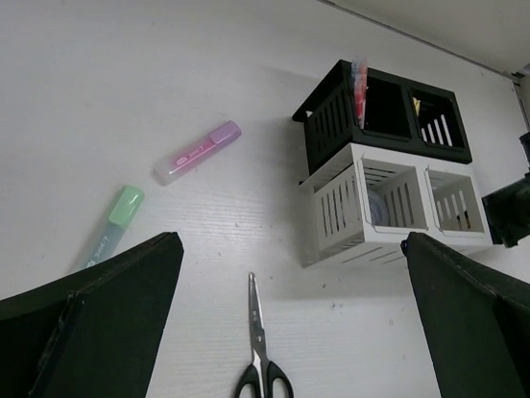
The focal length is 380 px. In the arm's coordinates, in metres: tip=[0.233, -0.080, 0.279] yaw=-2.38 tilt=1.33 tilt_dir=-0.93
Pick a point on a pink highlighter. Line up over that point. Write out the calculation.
Pink highlighter: pixel (186, 159)
Where the gripper would land: (178, 314)
Gap right in the picture ≈ -0.015 m (as if seen from straight overhead; perspective puts the point's pixel right of the landing spot)
Gap up in the picture ≈ 0.167 m
Picture right, in the arm's axes = (cos(yaw), sin(yaw)) = (cos(-2.38), sin(-2.38)) = (-0.724, -0.690)
Picture up, in the arm's axes = (-sin(yaw), cos(yaw)) = (0.690, -0.724)
Move = gap right · picture right + gap up · picture up = -0.015 · (-0.724, -0.690) + 0.167 · (0.690, -0.724) = (0.126, -0.111) m
Goal = tip + move = (0.233, -0.080) + (0.126, -0.111) = (0.359, -0.191) m
Distance to move = √(0.126² + (-0.111)²) = 0.168 m
Lined up before moving (within 0.02 m)? 0.168 ≥ 0.02, so no
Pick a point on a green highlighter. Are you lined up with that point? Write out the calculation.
Green highlighter: pixel (127, 205)
Where the gripper would land: (178, 314)
Gap right in the picture ≈ -0.065 m
Gap up in the picture ≈ 0.100 m
Picture right, in the arm's axes = (cos(yaw), sin(yaw)) = (cos(-2.38), sin(-2.38)) = (-0.724, -0.690)
Picture up, in the arm's axes = (-sin(yaw), cos(yaw)) = (0.690, -0.724)
Move = gap right · picture right + gap up · picture up = -0.065 · (-0.724, -0.690) + 0.100 · (0.690, -0.724) = (0.116, -0.028) m
Goal = tip + move = (0.233, -0.080) + (0.116, -0.028) = (0.349, -0.108) m
Distance to move = √(0.116² + (-0.028)²) = 0.119 m
Lined up (within 0.02 m)? 0.119 ≥ 0.02, so no
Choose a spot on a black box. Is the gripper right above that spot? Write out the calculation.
Black box: pixel (434, 135)
Where the gripper would land: (178, 314)
Gap right in the picture ≈ 0.300 m
Gap up in the picture ≈ 0.248 m
Picture right, in the arm's axes = (cos(yaw), sin(yaw)) = (cos(-2.38), sin(-2.38)) = (-0.724, -0.690)
Picture up, in the arm's axes = (-sin(yaw), cos(yaw)) = (0.690, -0.724)
Move = gap right · picture right + gap up · picture up = 0.300 · (-0.724, -0.690) + 0.248 · (0.690, -0.724) = (-0.046, -0.387) m
Goal = tip + move = (0.233, -0.080) + (-0.046, -0.387) = (0.187, -0.467) m
Distance to move = √((-0.046)² + (-0.387)²) = 0.390 m
Lined up (within 0.02 m)? 0.390 ≥ 0.02, so no
